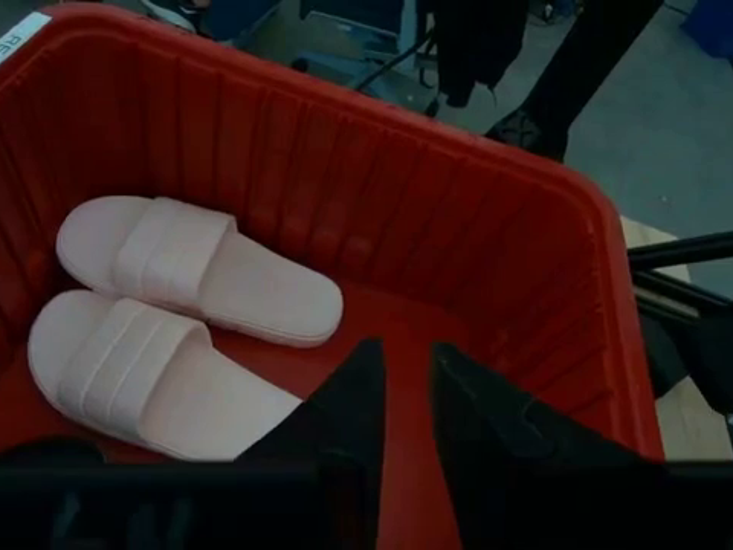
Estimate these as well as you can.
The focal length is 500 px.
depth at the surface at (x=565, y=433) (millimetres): 64
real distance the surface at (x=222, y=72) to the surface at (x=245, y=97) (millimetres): 23
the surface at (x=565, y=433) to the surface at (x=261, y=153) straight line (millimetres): 382
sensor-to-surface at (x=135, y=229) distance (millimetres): 407
